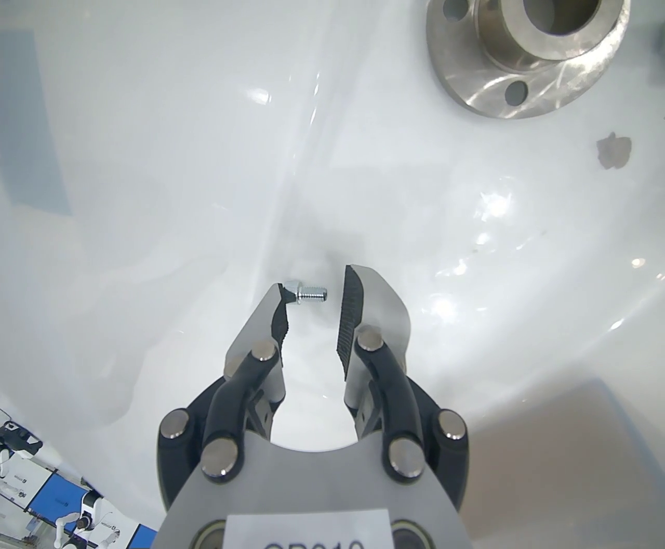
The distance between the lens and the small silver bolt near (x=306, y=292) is 0.14 meters.
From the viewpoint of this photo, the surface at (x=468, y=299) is 0.13 meters away.
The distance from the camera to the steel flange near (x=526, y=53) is 0.06 meters.
